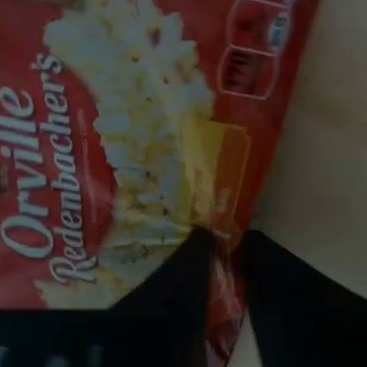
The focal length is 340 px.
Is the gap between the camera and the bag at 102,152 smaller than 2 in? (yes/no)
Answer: No.
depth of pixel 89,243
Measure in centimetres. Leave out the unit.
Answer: 11.0
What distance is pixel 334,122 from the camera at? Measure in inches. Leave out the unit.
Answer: 3.6
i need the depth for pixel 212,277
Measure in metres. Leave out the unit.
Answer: 0.104
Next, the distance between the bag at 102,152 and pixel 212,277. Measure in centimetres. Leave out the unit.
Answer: 5.0
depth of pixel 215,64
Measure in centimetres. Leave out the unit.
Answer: 8.9
